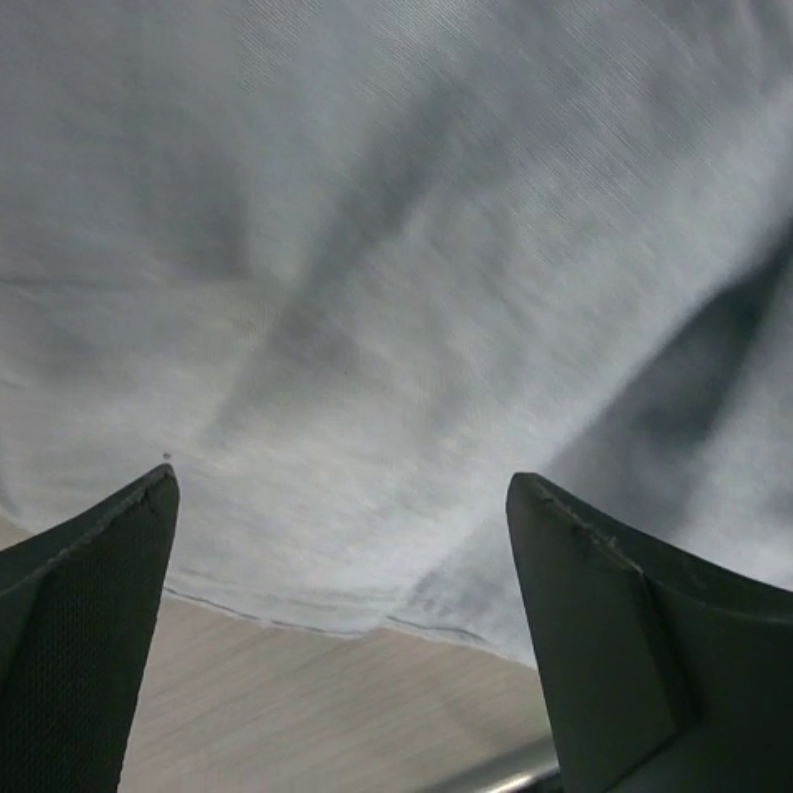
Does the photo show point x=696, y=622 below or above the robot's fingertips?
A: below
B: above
A
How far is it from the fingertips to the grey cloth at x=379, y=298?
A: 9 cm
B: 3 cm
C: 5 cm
C
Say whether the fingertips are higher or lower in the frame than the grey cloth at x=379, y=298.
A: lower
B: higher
A
